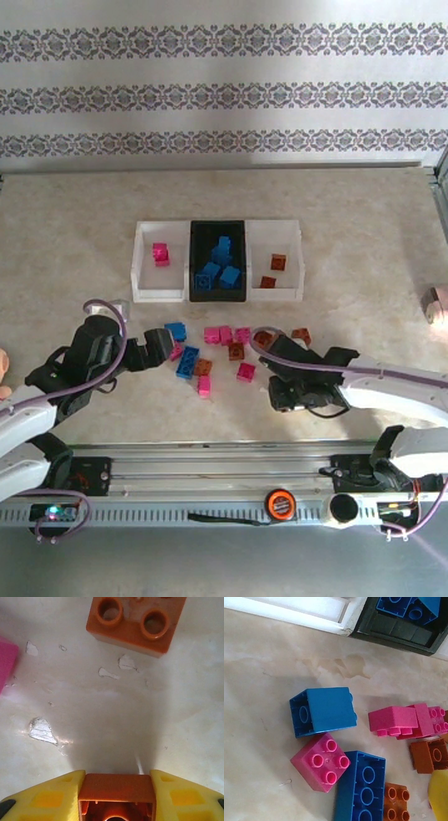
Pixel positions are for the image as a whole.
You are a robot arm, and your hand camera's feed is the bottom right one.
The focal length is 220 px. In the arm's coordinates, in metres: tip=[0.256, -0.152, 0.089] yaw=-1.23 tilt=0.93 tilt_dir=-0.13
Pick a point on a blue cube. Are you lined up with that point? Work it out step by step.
Blue cube: pixel (324, 710)
Where the gripper would land if lowered straight down: (260, 779)
Offset right in the picture ≈ 0.033 m
Offset up in the picture ≈ 0.047 m
Picture right, in the arm's axes = (cos(yaw), sin(yaw)) = (cos(-1.23), sin(-1.23)) = (0.334, -0.942)
Picture up, in the arm's axes = (-sin(yaw), cos(yaw)) = (0.942, 0.334)
Move = offset right * picture right + offset up * picture up = 0.033 * (0.334, -0.942) + 0.047 * (0.942, 0.334) = (0.055, -0.015) m
Target = tip + move = (0.256, -0.152) + (0.055, -0.015) = (0.311, -0.167) m
Distance to move = sqrt(0.055^2 + (-0.015)^2) = 0.057 m
Lined up (within 0.02 m)? 0.057 >= 0.02, so no
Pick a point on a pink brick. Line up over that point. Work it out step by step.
Pink brick: pixel (320, 761)
Where the gripper would land if lowered straight down: (260, 779)
Offset right in the picture ≈ 0.035 m
Offset up in the picture ≈ 0.012 m
Picture right, in the arm's axes = (cos(yaw), sin(yaw)) = (cos(-1.23), sin(-1.23)) = (0.334, -0.942)
Picture up, in the arm's axes = (-sin(yaw), cos(yaw)) = (0.942, 0.334)
Move = offset right * picture right + offset up * picture up = 0.035 * (0.334, -0.942) + 0.012 * (0.942, 0.334) = (0.023, -0.029) m
Target = tip + move = (0.256, -0.152) + (0.023, -0.029) = (0.279, -0.181) m
Distance to move = sqrt(0.023^2 + (-0.029)^2) = 0.037 m
Lined up to begin with (within 0.02 m)? 0.037 >= 0.02, so no
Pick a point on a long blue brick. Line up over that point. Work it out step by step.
Long blue brick: pixel (360, 800)
Where the gripper would land if lowered straight down: (260, 779)
Offset right in the picture ≈ 0.071 m
Offset up in the picture ≈ -0.015 m
Picture right, in the arm's axes = (cos(yaw), sin(yaw)) = (cos(-1.23), sin(-1.23)) = (0.334, -0.942)
Picture up, in the arm's axes = (-sin(yaw), cos(yaw)) = (0.942, 0.334)
Move = offset right * picture right + offset up * picture up = 0.071 * (0.334, -0.942) + (-0.015) * (0.942, 0.334) = (0.010, -0.072) m
Target = tip + move = (0.256, -0.152) + (0.010, -0.072) = (0.266, -0.224) m
Distance to move = sqrt(0.010^2 + (-0.072)^2) = 0.073 m
Lined up to begin with (within 0.02 m)? 0.073 >= 0.02, so no
